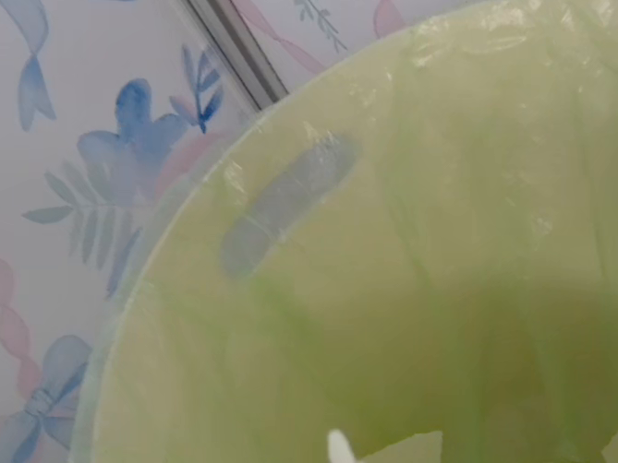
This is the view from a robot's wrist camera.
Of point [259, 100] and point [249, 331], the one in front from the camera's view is point [249, 331].
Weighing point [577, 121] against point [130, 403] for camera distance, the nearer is point [130, 403].
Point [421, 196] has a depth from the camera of 31.4 centimeters.
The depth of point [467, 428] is 37.4 centimeters.
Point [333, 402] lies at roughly 34.3 centimeters from the camera.
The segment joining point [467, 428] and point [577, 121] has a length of 18.6 centimeters.
